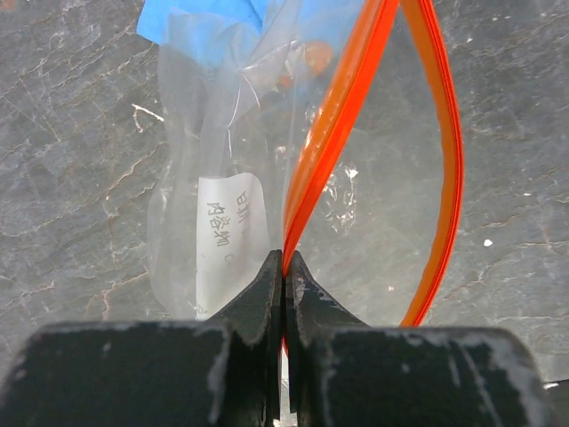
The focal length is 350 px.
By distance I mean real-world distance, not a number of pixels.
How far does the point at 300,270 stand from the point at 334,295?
0.716 feet

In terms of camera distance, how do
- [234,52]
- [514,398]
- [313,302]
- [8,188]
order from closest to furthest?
[514,398] → [313,302] → [234,52] → [8,188]

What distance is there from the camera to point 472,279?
321 mm

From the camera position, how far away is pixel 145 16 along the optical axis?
0.290 metres

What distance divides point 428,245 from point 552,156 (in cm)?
13.4

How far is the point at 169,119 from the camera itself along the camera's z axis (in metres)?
0.304

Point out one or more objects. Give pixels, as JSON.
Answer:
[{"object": "clear zip-top bag", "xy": [223, 178]}]

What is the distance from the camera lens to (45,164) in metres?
0.310

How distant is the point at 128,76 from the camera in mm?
299

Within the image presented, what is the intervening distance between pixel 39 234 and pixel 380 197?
31.5 cm

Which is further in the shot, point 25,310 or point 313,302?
point 25,310

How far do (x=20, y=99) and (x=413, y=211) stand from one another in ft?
1.191

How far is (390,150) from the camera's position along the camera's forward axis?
1.003 feet

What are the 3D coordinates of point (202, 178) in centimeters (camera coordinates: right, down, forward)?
(-7.6, -3.0, 30.1)

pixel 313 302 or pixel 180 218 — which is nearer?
pixel 313 302

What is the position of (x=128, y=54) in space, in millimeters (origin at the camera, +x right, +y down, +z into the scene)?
(-139, -136, 296)

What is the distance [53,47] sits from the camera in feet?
0.971

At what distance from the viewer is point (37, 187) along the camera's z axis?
0.313m
